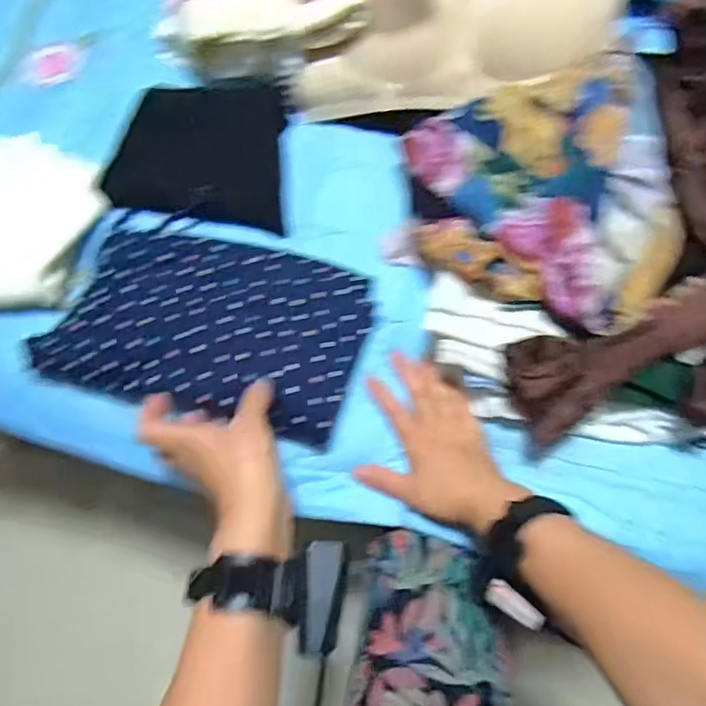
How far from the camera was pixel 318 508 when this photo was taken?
0.51m

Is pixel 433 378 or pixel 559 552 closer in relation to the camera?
pixel 559 552

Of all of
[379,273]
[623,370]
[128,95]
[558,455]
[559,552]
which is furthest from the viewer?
[128,95]

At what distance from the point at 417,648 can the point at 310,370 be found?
0.25 m

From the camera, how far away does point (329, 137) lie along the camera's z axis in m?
0.65

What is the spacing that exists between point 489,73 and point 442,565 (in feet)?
1.63

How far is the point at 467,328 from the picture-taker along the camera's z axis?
1.647 feet

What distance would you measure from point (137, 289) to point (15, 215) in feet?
0.53

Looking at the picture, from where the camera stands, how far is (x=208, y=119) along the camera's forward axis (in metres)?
0.66

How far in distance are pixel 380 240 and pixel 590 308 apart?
222 millimetres

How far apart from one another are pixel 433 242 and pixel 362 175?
14.9 cm

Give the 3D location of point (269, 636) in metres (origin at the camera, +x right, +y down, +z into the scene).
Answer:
(-0.053, 0.180, 0.356)

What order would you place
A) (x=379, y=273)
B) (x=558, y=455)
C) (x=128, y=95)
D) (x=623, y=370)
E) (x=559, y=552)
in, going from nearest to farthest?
(x=559, y=552) < (x=623, y=370) < (x=558, y=455) < (x=379, y=273) < (x=128, y=95)

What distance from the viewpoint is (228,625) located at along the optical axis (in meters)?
0.35

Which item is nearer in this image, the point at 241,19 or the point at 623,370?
the point at 623,370

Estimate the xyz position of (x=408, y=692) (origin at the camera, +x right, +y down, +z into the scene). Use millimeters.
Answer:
(43, 264, 432)

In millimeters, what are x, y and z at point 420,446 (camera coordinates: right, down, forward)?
(63, 87, 524)

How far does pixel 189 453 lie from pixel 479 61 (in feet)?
1.60

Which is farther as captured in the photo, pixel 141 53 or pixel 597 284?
pixel 141 53

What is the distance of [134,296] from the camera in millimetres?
529

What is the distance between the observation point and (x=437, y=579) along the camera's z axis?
1.554 feet

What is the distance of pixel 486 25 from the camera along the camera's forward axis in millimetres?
587

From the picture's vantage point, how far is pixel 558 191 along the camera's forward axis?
1.581ft
